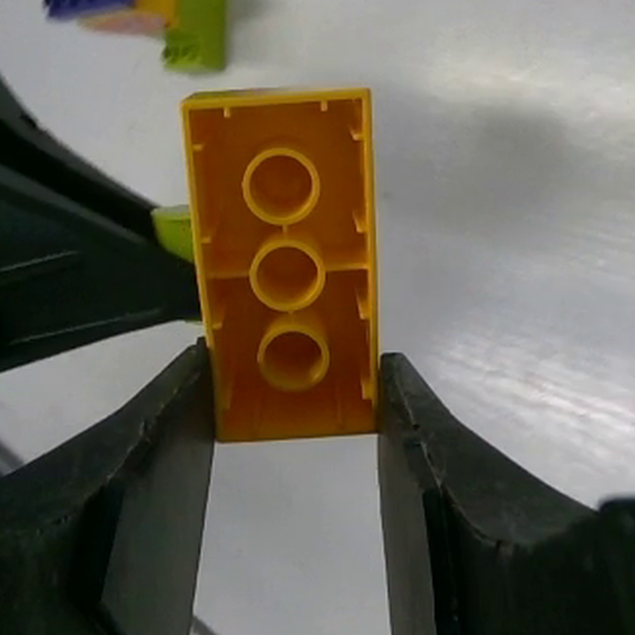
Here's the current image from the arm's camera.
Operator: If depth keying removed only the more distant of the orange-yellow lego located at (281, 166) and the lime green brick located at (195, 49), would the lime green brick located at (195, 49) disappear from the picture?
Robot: yes
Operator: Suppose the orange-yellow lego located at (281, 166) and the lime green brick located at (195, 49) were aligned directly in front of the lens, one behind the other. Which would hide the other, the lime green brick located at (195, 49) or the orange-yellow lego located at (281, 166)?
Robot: the orange-yellow lego
